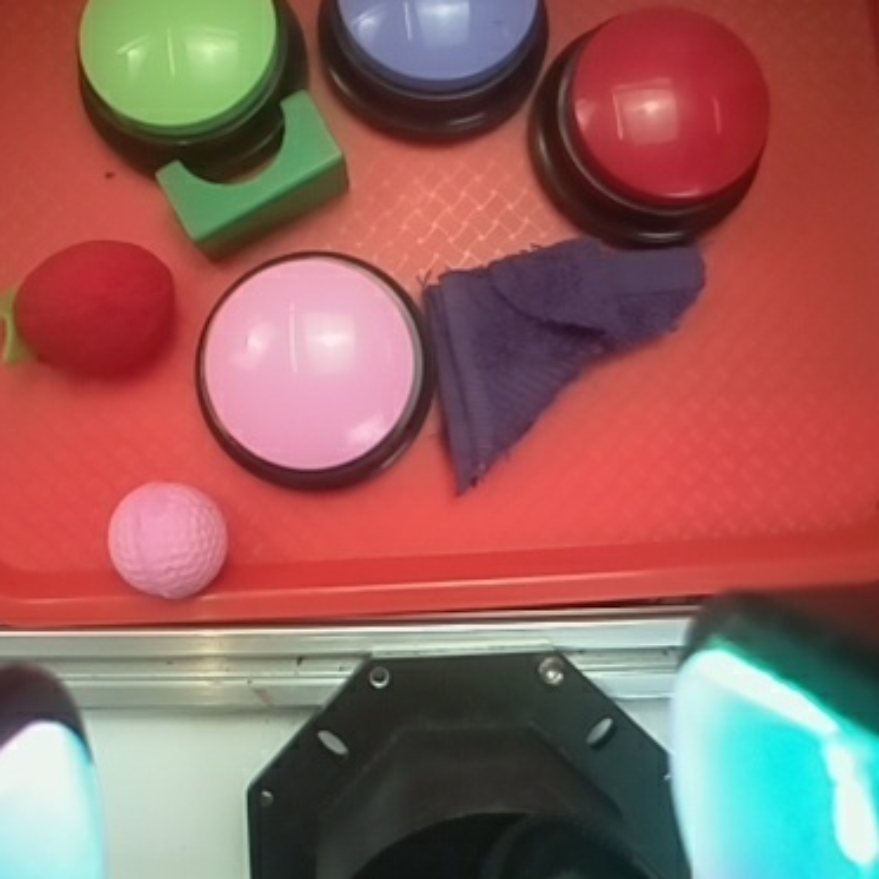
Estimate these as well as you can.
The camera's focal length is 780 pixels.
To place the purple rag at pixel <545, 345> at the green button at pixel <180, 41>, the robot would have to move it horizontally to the left in the image.
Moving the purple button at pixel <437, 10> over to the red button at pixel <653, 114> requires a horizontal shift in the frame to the right.
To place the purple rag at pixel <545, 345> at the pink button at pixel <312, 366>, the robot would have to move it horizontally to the left in the image.
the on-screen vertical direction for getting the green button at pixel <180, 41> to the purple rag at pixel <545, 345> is down
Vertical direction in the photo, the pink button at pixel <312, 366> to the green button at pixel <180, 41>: up.
